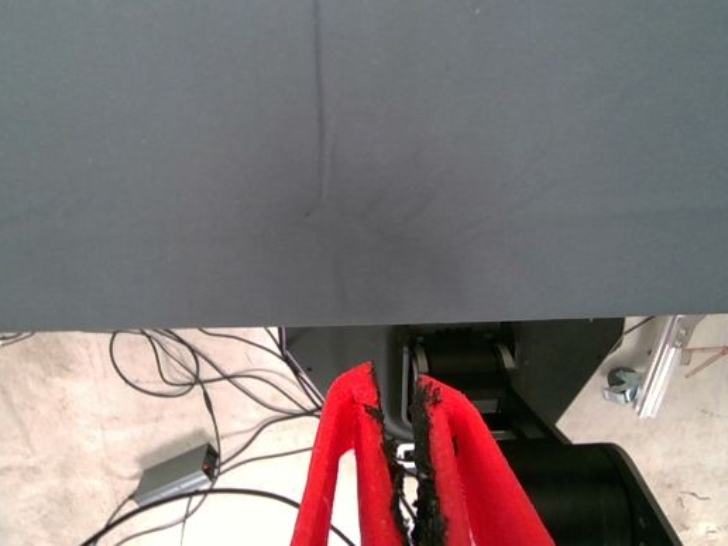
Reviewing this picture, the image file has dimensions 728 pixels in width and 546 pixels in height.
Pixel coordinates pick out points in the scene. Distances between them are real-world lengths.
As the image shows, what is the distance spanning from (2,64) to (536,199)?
26.3cm

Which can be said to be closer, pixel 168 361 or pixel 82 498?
pixel 168 361

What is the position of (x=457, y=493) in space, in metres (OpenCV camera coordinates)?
(0.012, 0.029, 0.073)

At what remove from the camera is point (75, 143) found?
255mm

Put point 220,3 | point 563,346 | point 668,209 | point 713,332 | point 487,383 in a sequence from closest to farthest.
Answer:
1. point 220,3
2. point 668,209
3. point 487,383
4. point 563,346
5. point 713,332

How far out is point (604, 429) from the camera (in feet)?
5.186

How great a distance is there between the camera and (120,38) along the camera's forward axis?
0.238m

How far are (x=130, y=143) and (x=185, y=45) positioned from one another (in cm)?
5.3

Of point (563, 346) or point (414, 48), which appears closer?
point (414, 48)

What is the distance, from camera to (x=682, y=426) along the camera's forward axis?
159.2 centimetres

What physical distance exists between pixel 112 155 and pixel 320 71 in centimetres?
10.8

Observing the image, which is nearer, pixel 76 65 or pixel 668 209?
pixel 76 65

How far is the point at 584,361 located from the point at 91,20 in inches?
40.54

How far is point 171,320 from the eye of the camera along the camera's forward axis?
298 millimetres

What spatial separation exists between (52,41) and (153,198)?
3.20 inches

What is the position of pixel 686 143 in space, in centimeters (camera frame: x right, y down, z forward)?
(16.1, -6.5, 27.9)

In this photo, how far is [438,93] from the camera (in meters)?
0.260

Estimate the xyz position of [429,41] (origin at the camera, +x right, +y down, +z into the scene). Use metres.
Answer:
(0.030, -0.106, 0.250)

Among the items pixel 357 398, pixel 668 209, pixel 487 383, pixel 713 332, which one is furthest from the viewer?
pixel 713 332

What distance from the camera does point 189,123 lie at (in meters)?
0.256

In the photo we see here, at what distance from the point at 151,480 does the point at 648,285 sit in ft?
4.811

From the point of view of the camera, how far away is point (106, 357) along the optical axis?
1367 mm

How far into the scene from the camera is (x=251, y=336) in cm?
135.7
